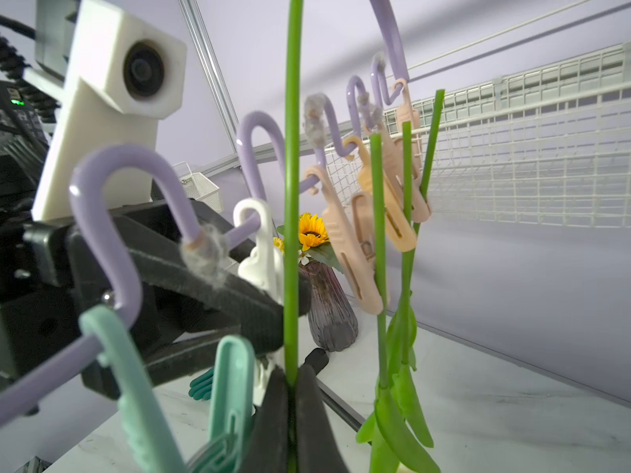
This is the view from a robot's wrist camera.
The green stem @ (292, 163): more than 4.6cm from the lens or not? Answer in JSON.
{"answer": true}

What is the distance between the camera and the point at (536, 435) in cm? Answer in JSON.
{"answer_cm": 38}

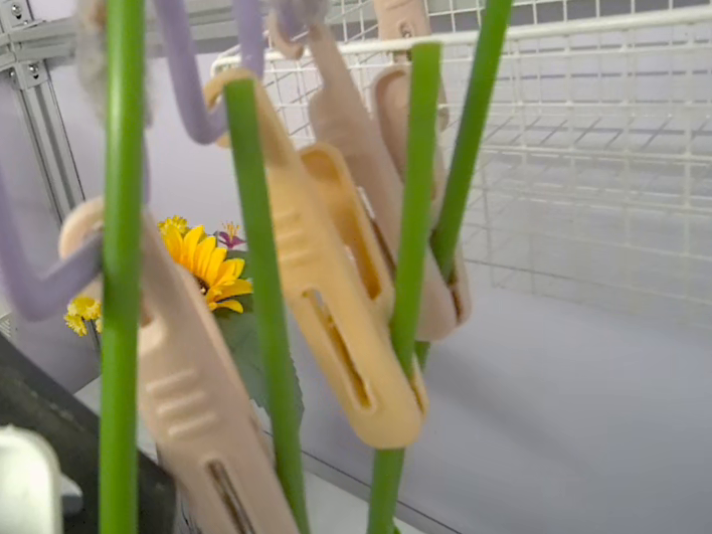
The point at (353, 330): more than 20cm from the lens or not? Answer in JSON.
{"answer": false}

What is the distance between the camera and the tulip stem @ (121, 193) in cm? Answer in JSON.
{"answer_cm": 7}

